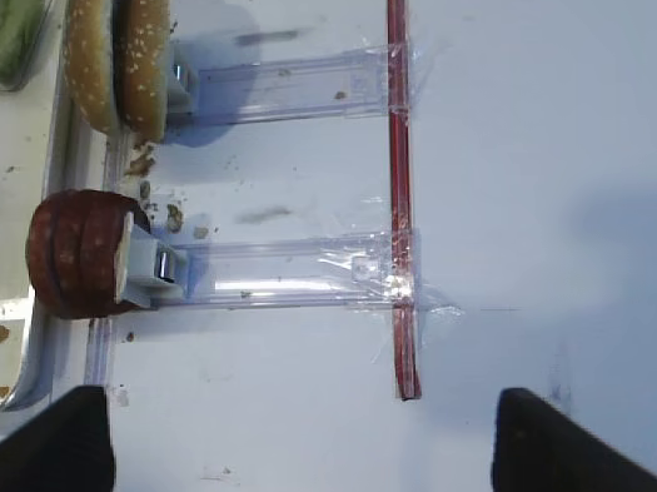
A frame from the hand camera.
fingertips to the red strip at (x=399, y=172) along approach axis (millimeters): 226
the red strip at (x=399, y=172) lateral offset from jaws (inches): right: 2.1
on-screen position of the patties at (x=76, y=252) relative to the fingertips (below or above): above
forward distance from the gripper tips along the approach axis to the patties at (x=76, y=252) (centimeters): 17.3
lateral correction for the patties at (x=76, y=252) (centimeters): left: 10.6
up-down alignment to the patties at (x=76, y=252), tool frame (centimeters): down: 2.6
